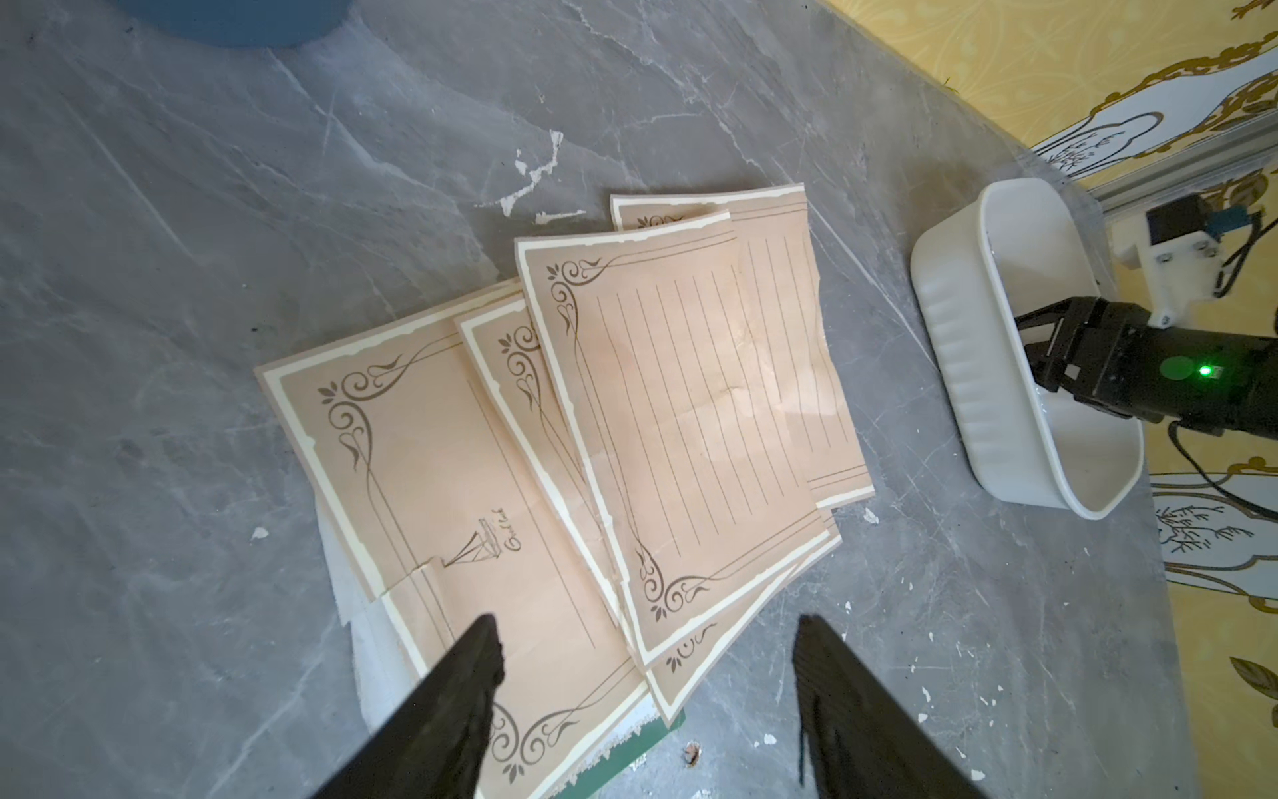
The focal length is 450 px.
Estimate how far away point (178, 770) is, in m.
0.14
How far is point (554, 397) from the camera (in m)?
0.20
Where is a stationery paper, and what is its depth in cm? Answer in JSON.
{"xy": [712, 520], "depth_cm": 22.6}
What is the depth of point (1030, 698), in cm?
35.4
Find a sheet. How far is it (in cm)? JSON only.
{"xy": [454, 536], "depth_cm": 18.1}
